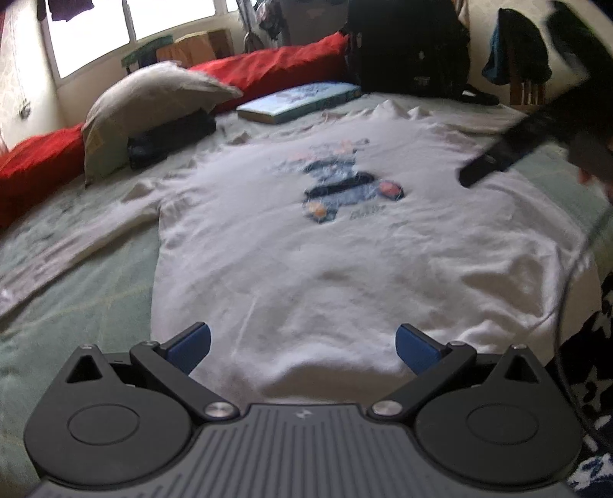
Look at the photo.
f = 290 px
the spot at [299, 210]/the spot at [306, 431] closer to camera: the spot at [306, 431]
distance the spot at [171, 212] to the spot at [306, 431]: 30.3 cm
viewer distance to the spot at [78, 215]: 40.6 cm
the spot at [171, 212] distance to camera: 30.0 cm
